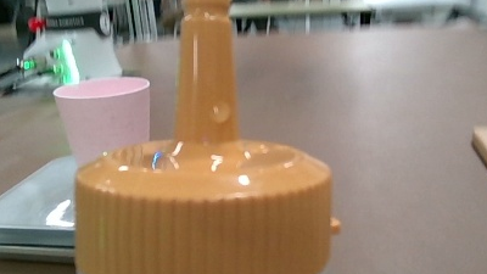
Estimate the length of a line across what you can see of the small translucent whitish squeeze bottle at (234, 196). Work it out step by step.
Real size ~ 4.8 cm
Endpoints: (76, 196), (330, 196)
Size in pixels = 330 - 76 = 254 px
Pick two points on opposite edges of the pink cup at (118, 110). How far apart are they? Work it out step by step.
Real size ~ 6.8 cm
Endpoints: (65, 127), (148, 102)
Size in pixels = sqrt((148 - 65)**2 + (127 - 102)**2) = 87 px
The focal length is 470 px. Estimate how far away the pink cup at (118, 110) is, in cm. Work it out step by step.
Depth = focal length * real size / size in pixels = 470 * 6.8 / 87 = 36.7 cm
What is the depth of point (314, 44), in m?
1.284
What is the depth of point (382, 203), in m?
0.426
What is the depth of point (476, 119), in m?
0.625
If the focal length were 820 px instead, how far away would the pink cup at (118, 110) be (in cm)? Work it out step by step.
Depth = focal length * real size / size in pixels = 820 * 6.8 / 87 = 64.1 cm
